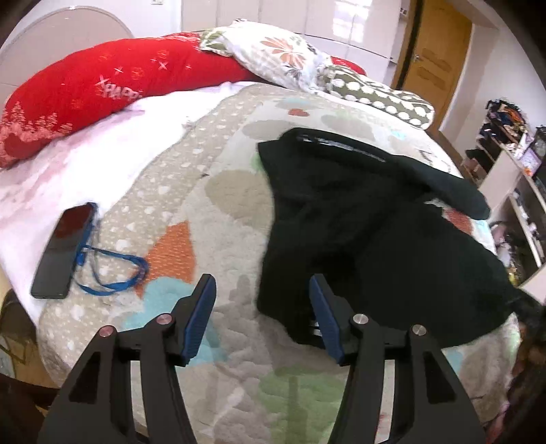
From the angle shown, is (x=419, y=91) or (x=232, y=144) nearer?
(x=232, y=144)

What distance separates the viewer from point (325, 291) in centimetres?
9.7

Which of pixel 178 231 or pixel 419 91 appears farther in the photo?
pixel 419 91

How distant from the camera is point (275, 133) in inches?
14.35

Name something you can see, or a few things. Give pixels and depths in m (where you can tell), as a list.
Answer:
- glossy cupboard doors (327, 24)
- bed cover (191, 218): 0.233 m

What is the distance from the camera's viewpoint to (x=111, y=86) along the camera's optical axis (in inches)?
14.32

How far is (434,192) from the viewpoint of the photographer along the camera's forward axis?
0.25 meters

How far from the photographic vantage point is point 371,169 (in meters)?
0.28

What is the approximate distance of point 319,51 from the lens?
0.66 metres

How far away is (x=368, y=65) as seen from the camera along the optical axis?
142.4 centimetres

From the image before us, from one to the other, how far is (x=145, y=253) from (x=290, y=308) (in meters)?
0.16

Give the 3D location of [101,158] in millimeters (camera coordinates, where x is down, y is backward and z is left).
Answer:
(-128, -312, 318)

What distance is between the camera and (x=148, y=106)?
455 mm

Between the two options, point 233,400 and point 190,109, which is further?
point 190,109

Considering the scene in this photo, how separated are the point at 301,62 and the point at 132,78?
0.54 metres

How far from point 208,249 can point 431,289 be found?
0.26m

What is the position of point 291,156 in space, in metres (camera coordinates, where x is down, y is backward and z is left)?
(-0.098, -0.296, -0.042)

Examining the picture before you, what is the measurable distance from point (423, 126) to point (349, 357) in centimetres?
81.7
